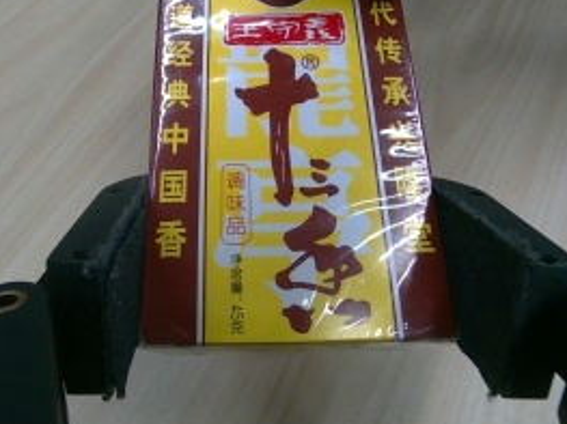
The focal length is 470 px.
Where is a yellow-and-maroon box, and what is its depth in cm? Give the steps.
Location: (294, 237)
Endpoints: (154, 133), (421, 133)
Apparent size = 421 - 154 = 267 px
Actual size ~ 5.0 cm
Distance from the camera = focal length * actual size / apparent size = 470 * 5.0 / 267 = 8.8 cm
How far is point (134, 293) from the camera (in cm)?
7.5
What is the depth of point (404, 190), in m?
0.085
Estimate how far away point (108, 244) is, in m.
0.068
